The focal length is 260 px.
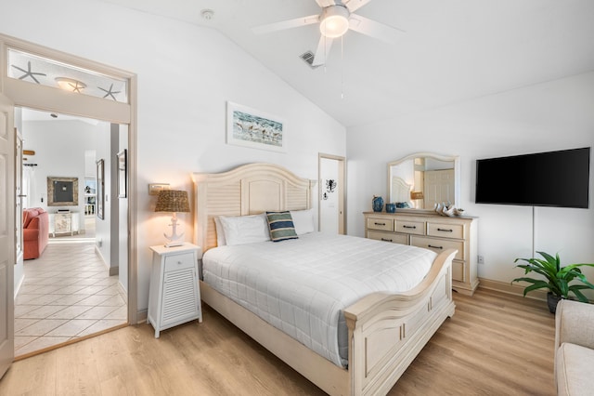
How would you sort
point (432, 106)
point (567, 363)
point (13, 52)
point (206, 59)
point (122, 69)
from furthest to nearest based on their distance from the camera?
point (432, 106) > point (206, 59) > point (122, 69) > point (13, 52) > point (567, 363)

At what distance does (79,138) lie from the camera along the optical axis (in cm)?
779

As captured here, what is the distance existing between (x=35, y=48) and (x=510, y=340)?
471cm

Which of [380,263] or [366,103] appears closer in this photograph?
[380,263]

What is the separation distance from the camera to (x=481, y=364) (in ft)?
6.42

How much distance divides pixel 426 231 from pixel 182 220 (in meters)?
3.26

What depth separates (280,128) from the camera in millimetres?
4047

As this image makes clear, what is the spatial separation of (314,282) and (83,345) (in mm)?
2139

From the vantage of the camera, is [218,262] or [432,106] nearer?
[218,262]

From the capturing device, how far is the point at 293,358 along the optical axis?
174 centimetres

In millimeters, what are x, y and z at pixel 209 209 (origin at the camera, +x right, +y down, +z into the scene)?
(-1055, 140, 3123)

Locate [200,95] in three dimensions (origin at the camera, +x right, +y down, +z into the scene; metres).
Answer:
(-1.17, -1.24, 3.13)

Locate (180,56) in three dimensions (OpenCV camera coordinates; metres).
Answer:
(-1.32, -1.61, 2.95)

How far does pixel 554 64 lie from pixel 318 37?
259 cm

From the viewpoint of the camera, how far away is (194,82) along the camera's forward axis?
3074 millimetres

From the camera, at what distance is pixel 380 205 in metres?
4.46

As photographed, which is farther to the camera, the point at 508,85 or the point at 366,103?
the point at 366,103

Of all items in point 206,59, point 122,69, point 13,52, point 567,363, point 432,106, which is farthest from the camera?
point 432,106

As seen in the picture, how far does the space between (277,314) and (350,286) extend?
1.89 feet

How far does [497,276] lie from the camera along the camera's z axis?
11.4 feet

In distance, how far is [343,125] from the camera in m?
5.18

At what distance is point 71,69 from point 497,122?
478 centimetres

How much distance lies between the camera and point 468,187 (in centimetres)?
370
